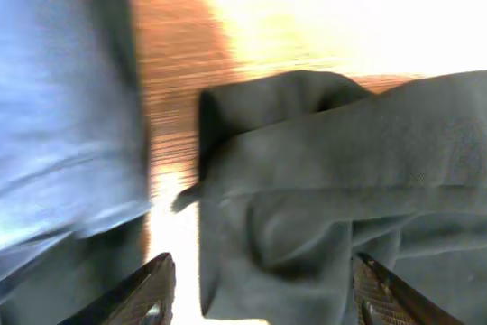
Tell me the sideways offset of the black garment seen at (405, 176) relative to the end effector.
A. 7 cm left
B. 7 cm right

B.

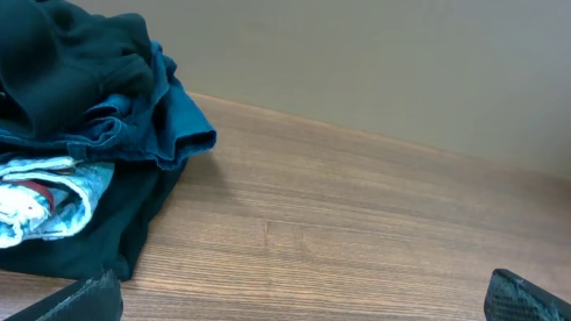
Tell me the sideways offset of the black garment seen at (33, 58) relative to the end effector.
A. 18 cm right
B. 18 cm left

B.

